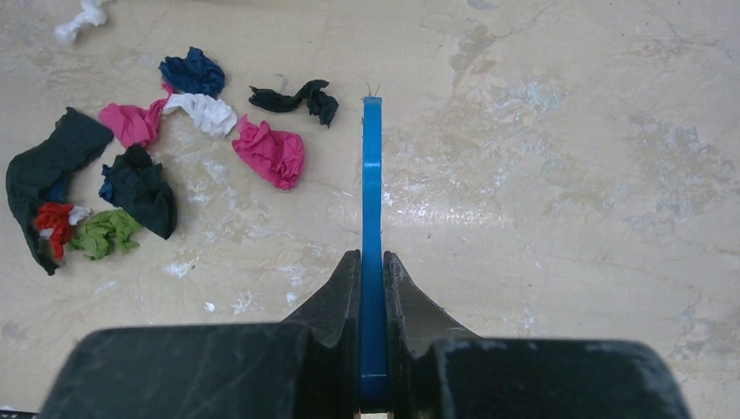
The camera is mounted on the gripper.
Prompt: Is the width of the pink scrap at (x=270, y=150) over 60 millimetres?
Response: nope

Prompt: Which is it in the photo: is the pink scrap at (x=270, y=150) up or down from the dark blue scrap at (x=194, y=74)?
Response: down

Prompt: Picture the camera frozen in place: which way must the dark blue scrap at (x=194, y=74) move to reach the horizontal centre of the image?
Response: right

